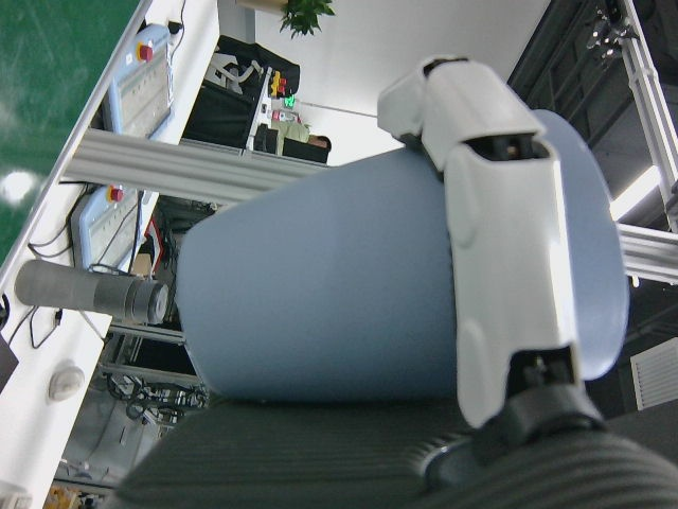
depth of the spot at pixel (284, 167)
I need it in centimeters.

60 cm.

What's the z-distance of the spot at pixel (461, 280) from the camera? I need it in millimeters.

97 mm.

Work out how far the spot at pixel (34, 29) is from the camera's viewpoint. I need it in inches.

12 in.

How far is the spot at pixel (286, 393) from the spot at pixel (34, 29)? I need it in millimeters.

313 mm.

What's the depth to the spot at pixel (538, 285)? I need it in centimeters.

8 cm.

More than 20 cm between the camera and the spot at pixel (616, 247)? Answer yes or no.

No.

